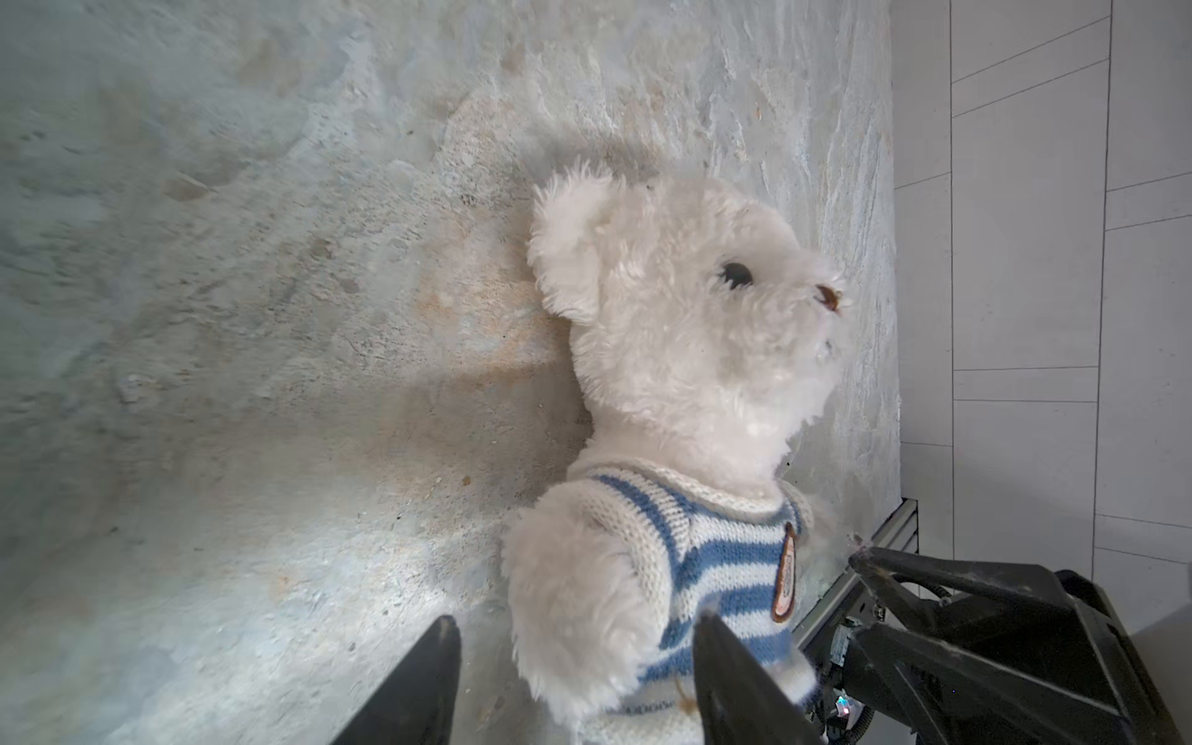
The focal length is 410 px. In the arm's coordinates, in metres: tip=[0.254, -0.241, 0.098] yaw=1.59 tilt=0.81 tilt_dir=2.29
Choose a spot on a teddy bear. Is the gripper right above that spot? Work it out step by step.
Teddy bear: at (697, 301)
Where the gripper would land: (426, 540)
Offset right in the image ≈ 0.072 m
Offset up in the image ≈ 0.085 m
Image right, in the arm's axes = (cos(yaw), sin(yaw)) = (cos(1.59), sin(1.59)) = (-0.019, 1.000)
Image up, in the arm's axes = (-sin(yaw), cos(yaw)) = (-1.000, -0.019)
Move = offset right × image right + offset up × image up = 0.072 × (-0.019, 1.000) + 0.085 × (-1.000, -0.019) = (-0.086, 0.070) m
Goal = tip + move = (0.254, -0.241) + (-0.086, 0.070) = (0.168, -0.171) m
Length of the move = √((-0.086)² + 0.070²) = 0.111 m
Lined up (within 0.02 m)? 0.111 ≥ 0.02, so no
